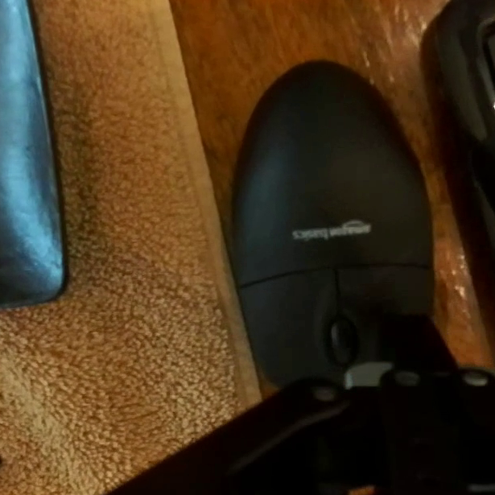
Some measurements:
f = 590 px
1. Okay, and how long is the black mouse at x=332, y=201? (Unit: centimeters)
That's around 9.3 cm.
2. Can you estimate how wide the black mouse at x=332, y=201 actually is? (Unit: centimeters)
About 6.1 cm.
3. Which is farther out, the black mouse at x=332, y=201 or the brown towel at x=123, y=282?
The brown towel is further away.
